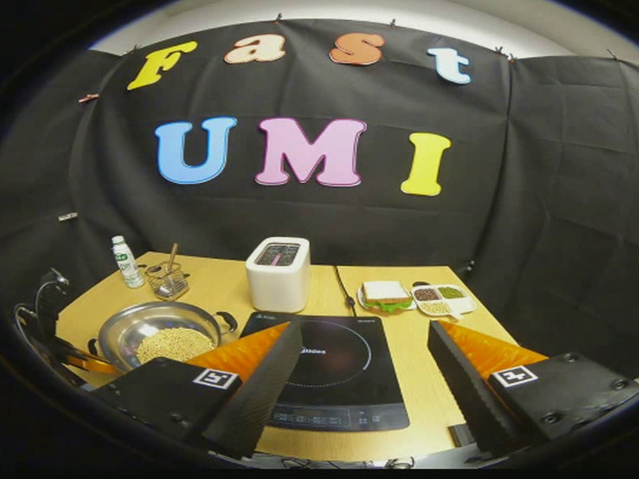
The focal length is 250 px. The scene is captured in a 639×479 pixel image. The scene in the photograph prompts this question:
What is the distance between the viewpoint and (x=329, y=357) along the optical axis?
14.58 inches

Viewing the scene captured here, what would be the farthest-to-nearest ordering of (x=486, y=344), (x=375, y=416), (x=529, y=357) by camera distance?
(x=375, y=416)
(x=486, y=344)
(x=529, y=357)

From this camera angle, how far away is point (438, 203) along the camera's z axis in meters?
0.884

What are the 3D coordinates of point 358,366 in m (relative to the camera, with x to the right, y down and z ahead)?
(0.054, 0.238, 0.346)

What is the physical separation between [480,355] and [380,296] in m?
0.489

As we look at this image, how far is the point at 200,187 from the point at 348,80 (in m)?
0.742

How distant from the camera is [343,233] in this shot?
94.8cm

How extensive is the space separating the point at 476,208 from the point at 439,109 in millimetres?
512

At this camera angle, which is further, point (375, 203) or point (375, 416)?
point (375, 203)

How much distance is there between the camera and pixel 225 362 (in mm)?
94

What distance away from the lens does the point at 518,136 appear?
2.202ft

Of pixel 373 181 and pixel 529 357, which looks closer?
pixel 529 357

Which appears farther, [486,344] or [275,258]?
[275,258]

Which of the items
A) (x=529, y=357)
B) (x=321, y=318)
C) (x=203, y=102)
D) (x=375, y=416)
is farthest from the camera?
(x=203, y=102)

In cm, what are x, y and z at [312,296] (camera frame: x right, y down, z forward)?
(-2.3, 17.3, 64.3)

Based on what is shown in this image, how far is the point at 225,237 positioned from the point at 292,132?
54.8 centimetres

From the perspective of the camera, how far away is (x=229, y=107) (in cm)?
75.0

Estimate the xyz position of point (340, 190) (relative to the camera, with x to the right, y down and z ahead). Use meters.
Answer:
(0.074, -0.206, 0.887)

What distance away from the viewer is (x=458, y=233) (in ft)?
3.053

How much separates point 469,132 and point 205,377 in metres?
1.100

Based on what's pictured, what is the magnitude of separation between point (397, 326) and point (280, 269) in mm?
287

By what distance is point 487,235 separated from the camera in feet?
2.906

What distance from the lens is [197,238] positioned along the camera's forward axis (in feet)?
3.195
